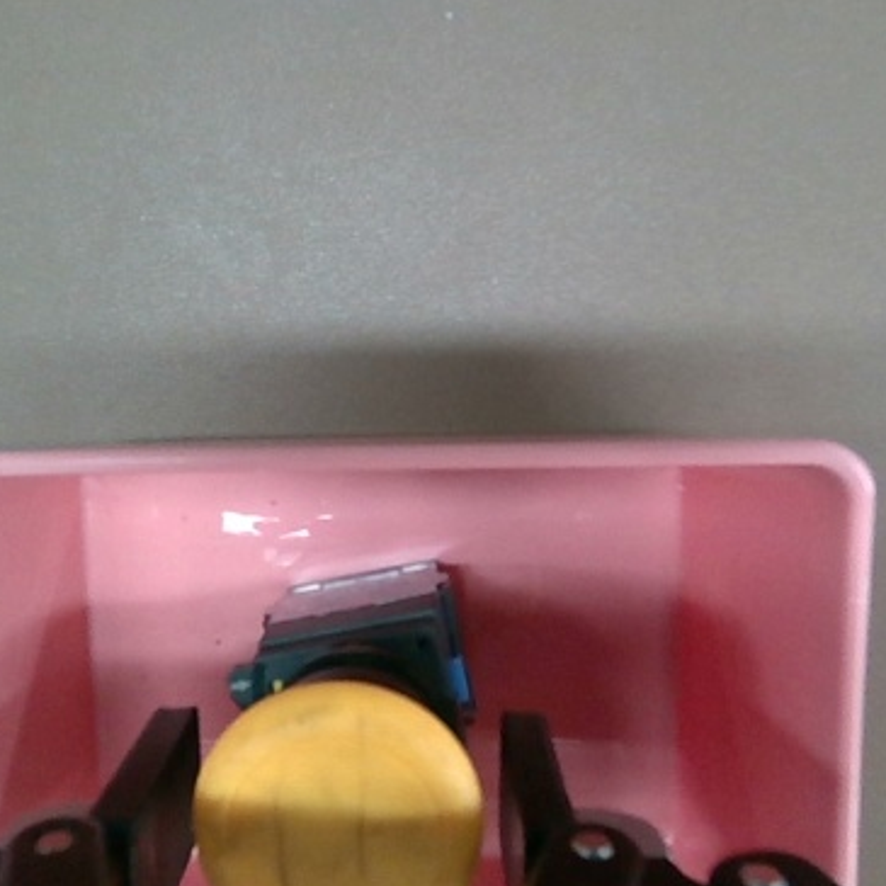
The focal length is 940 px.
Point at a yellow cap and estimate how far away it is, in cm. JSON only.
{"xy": [338, 797], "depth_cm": 12.1}
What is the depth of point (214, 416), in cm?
19.9
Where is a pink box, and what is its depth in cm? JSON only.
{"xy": [666, 591], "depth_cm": 19.9}
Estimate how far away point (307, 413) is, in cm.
19.9
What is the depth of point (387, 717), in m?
0.124
